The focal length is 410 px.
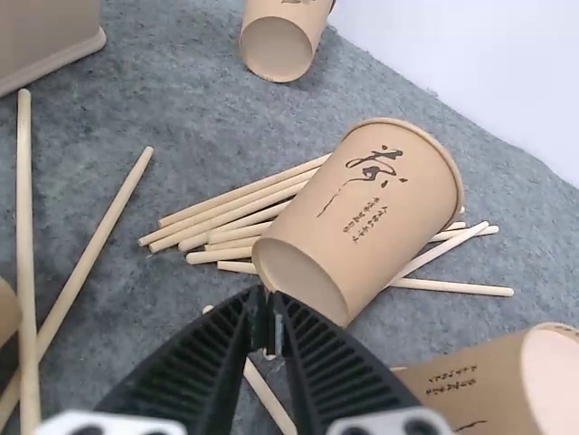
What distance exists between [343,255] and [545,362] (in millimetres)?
74

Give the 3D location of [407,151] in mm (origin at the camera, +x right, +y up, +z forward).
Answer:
(56, 29, 186)

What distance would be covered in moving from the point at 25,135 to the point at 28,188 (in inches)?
1.27

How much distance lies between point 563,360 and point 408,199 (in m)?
0.081

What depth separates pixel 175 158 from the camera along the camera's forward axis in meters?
0.226

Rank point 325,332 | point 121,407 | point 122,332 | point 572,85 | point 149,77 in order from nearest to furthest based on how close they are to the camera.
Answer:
point 121,407, point 325,332, point 122,332, point 149,77, point 572,85

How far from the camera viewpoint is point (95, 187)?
0.204 metres

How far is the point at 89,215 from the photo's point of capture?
0.635ft

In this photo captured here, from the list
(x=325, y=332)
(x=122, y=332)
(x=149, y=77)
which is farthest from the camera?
(x=149, y=77)

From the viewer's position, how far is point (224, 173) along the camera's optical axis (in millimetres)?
231

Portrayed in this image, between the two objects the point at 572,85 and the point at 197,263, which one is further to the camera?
the point at 572,85

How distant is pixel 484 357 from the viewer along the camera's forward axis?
13.2 centimetres

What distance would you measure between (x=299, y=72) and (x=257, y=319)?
0.223 metres

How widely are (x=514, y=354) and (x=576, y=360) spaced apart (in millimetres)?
23

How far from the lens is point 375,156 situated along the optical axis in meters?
0.187

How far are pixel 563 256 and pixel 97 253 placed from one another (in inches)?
11.92

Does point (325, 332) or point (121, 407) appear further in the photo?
point (325, 332)

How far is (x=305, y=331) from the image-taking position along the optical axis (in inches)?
4.34

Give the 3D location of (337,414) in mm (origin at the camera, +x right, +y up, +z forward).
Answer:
(10, -39, 81)

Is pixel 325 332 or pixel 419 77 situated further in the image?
pixel 419 77

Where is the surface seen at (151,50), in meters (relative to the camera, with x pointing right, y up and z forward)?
(-0.088, 0.109, 0.272)

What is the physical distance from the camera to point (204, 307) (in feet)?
0.609

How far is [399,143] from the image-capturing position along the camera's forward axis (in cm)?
18.8
